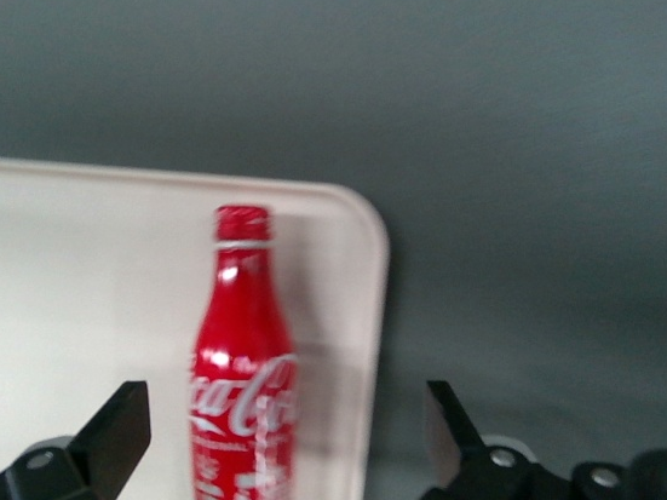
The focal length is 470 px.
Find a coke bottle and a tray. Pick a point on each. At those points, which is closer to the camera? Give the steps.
Coke bottle: pixel (243, 375), depth ≈ 20.7 cm
Tray: pixel (63, 302), depth ≈ 28.6 cm
Comparison: 20.7 < 28.6
Answer: coke bottle
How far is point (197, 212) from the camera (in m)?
0.272
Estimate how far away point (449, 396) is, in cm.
12.6
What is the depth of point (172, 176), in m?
0.271
